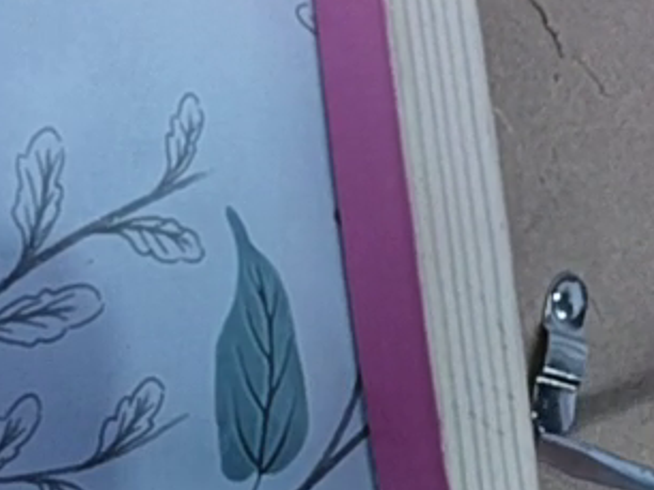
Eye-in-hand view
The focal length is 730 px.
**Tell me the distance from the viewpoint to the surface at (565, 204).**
105 millimetres

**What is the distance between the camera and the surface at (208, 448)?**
93 millimetres

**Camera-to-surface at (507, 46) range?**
102 millimetres

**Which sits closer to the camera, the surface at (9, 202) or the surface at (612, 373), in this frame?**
The surface at (9, 202)

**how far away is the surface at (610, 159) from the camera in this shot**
109 millimetres

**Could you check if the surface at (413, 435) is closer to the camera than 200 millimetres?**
Yes

